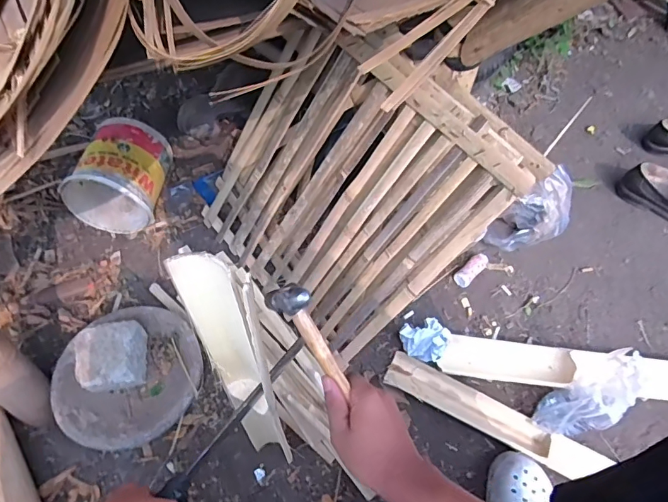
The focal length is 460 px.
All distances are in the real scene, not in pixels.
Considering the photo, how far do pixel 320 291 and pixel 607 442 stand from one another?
23.24 inches

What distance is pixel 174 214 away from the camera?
105.6 centimetres

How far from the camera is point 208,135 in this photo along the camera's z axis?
111.5cm

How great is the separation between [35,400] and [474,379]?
77.9cm

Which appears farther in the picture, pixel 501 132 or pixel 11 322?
pixel 11 322

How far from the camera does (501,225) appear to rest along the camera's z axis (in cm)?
109.8

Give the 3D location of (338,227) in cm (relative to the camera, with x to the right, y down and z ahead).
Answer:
(0.8, -4.2, 84.1)

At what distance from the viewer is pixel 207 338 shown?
526mm

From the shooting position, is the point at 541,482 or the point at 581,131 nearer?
the point at 541,482

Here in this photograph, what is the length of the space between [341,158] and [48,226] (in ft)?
2.25

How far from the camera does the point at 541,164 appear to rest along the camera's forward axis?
0.65 metres

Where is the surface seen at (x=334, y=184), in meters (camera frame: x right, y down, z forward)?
(0.001, -0.121, 0.833)

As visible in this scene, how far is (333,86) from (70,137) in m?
0.76

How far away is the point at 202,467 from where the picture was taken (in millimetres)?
787

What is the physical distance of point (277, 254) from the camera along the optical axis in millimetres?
964

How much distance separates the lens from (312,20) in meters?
0.41

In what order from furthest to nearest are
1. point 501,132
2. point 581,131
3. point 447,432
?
1. point 581,131
2. point 447,432
3. point 501,132

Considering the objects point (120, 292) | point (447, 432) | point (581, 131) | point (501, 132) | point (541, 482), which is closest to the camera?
point (501, 132)

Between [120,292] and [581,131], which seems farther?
[581,131]

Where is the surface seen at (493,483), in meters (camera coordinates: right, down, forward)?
(0.271, 0.394, 0.778)

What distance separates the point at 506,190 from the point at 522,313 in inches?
16.37

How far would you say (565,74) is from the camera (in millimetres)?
1361

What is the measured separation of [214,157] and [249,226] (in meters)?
0.28
